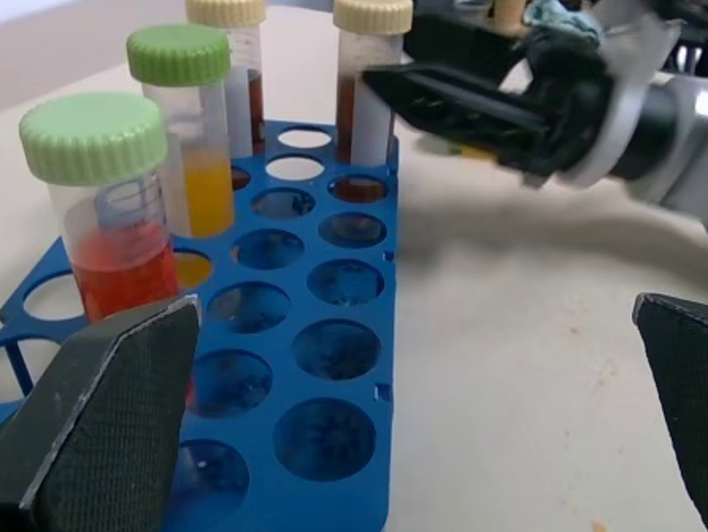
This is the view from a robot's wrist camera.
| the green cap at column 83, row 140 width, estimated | 3.3 centimetres |
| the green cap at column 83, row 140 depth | 14.6 centimetres |
